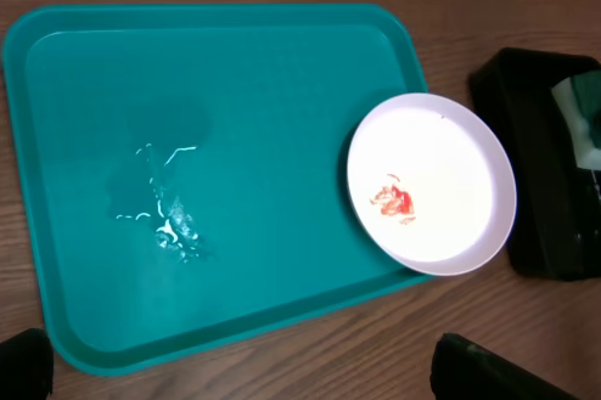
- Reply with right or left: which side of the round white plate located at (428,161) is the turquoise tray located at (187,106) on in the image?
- Left
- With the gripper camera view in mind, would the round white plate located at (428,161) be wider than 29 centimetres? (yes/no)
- No
